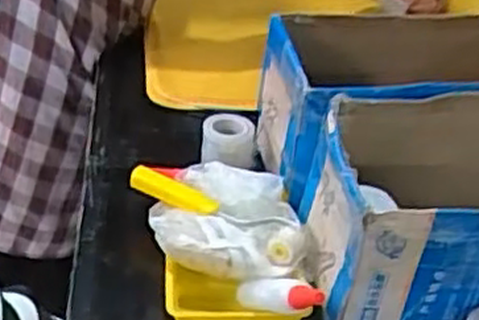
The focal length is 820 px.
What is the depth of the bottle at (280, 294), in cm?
64.5
